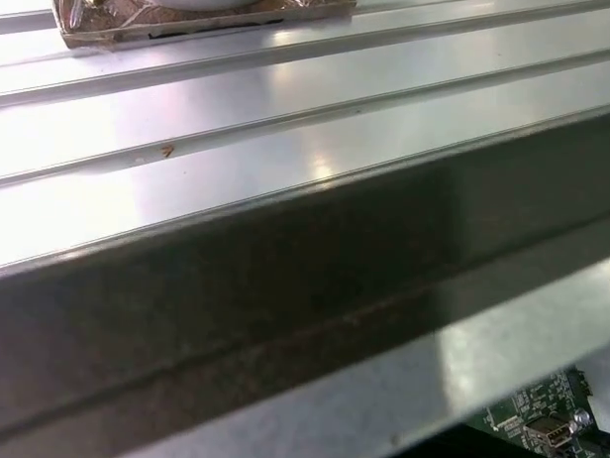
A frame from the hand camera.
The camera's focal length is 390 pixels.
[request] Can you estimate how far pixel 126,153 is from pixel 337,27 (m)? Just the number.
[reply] 0.142
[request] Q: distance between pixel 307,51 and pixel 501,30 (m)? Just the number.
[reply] 0.140
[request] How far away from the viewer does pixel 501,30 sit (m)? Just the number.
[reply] 0.265
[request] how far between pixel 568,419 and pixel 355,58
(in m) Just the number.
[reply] 0.231
